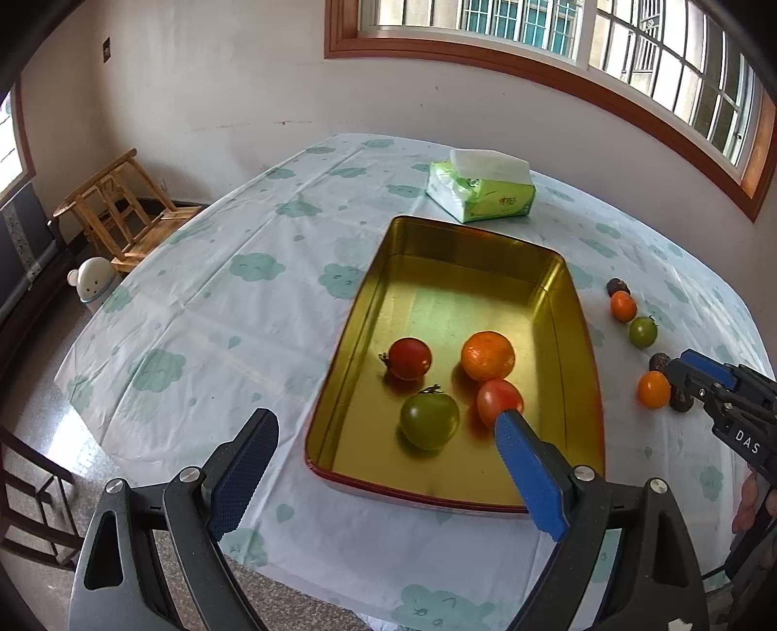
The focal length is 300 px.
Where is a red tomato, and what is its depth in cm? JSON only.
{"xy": [498, 395], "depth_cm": 18.3}
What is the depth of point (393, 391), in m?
0.213
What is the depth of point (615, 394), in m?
0.214
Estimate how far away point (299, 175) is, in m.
0.444
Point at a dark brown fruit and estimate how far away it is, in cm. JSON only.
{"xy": [613, 286], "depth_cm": 28.9}
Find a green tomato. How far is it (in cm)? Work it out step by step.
Location: (430, 412)
Opposite edges: (408, 439), (450, 396)
Apparent size = √((450 − 408)² + (439 − 396)²) = 60 px
Actual size ≈ 3.7 cm
Depth = focal length × actual size ÷ apparent size = 300 × 3.7 ÷ 60 = 18.5 cm
